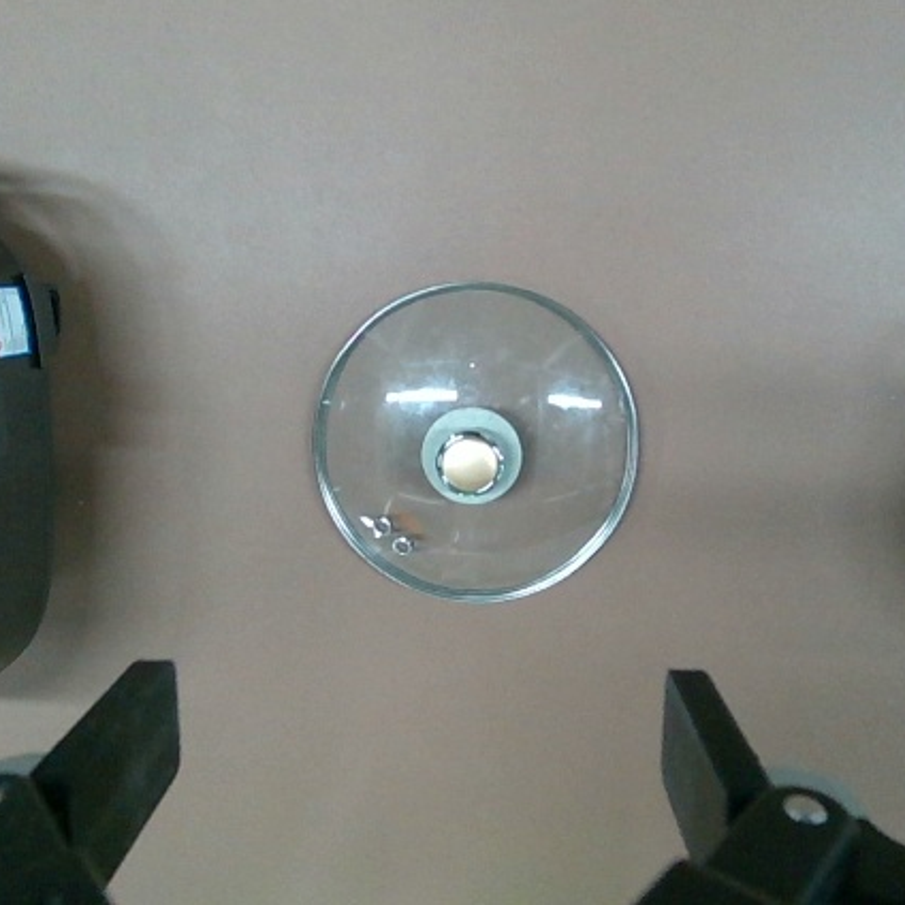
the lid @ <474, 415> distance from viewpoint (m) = 0.585
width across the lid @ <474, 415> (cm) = 24.0
